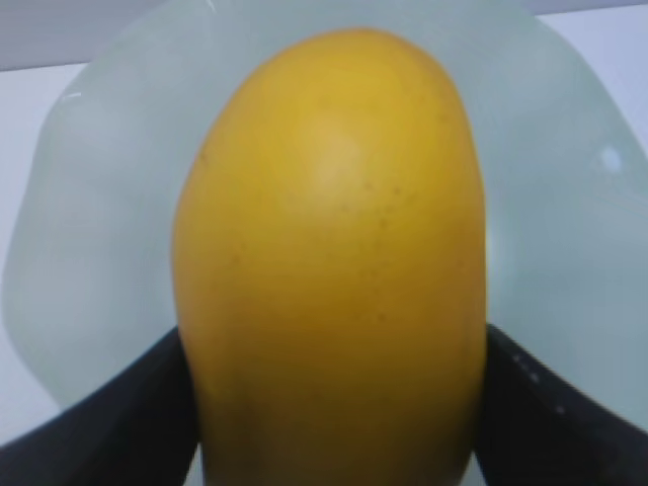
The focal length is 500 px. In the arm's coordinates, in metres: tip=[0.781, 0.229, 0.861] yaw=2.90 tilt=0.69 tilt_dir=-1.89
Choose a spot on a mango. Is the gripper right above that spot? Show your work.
Mango: at (328, 263)
Where the gripper would land: (337, 361)
Error right in the image ≈ -0.005 m
Error up in the image ≈ 0.013 m
Image right, in the arm's axes = (cos(yaw), sin(yaw)) = (cos(2.90), sin(2.90)) = (-0.971, 0.239)
Image up, in the arm's axes = (-sin(yaw), cos(yaw)) = (-0.239, -0.971)
Move = error right × image right + error up × image up = -0.005 × (-0.971, 0.239) + 0.013 × (-0.239, -0.971) = (0.002, -0.014) m
Target = tip + move = (0.781, 0.229) + (0.002, -0.014) = (0.783, 0.215) m
Distance to move = √(0.002² + (-0.014)²) = 0.014 m
Lined up (within 0.02 m)? 0.014 < 0.02, so yes
